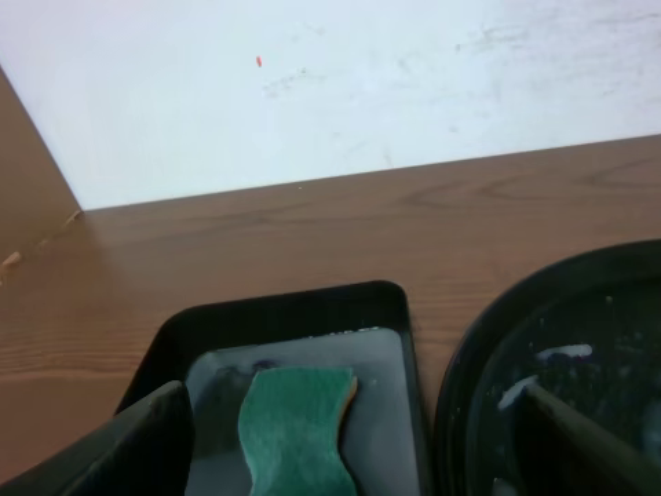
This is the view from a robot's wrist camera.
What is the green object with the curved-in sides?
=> It looks like a sponge.
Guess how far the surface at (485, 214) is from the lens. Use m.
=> about 0.461 m
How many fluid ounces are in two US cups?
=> There are 16 US fluid ounces in two US cups.
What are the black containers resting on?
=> They are resting on a brown wood-grain surface.
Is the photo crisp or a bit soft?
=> A bit soft and blurry.
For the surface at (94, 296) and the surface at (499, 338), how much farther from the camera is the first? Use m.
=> about 0.186 m
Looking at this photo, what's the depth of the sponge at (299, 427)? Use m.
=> about 0.253 m
